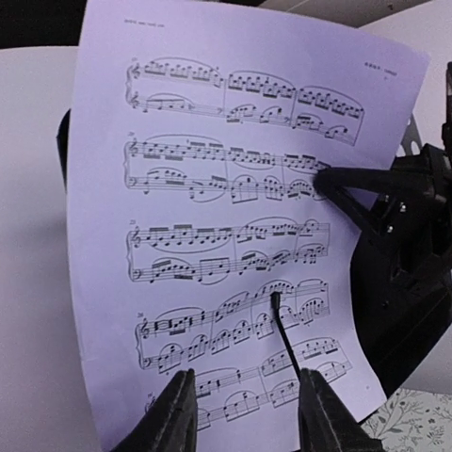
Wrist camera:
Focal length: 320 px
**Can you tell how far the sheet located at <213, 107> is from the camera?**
177 mm from the camera.

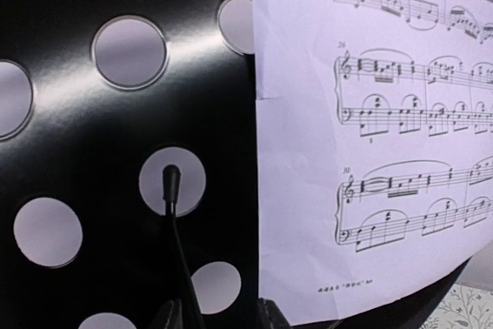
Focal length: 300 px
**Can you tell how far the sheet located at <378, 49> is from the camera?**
103 mm from the camera.

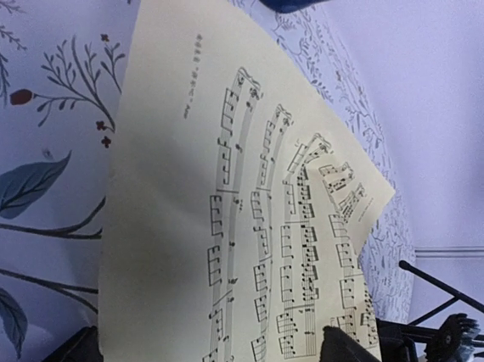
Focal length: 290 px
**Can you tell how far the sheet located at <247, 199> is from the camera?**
156 mm from the camera.

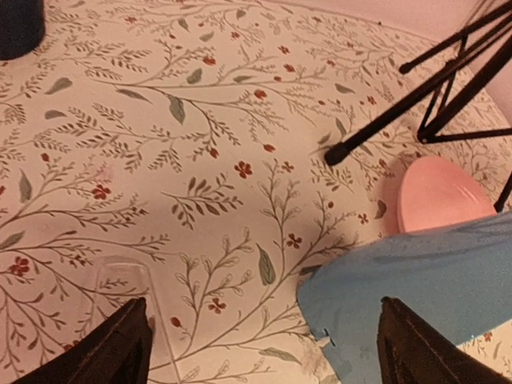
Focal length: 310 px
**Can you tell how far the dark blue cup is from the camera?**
216 mm from the camera.

